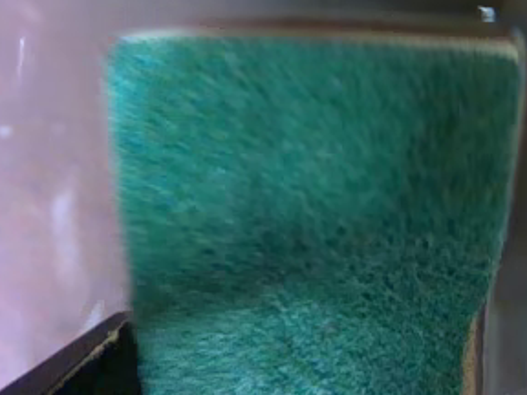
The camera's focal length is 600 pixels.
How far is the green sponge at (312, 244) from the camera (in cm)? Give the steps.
Actual span ~ 5.1 cm
Opposite edges: (127, 244), (500, 244)
Apparent span = 500 - 127 = 373 px
Distance from the camera = focal length * actual span / apparent span = 600 * 5.1 / 373 = 8.2 cm
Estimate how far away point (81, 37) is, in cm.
10.8
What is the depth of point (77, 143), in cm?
11.2
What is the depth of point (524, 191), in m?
0.10
